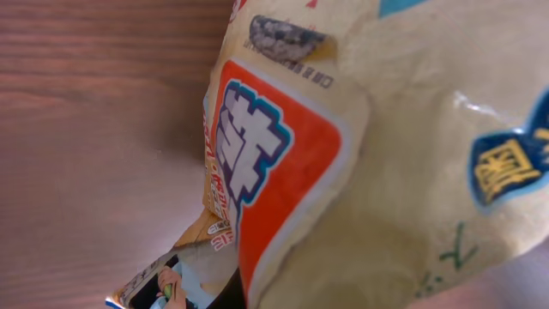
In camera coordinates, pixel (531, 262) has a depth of 323 mm.
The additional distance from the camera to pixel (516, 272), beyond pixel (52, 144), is 85 mm.
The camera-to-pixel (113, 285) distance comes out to 243 mm.
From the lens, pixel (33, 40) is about 231 mm away.
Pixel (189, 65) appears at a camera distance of 253 mm.
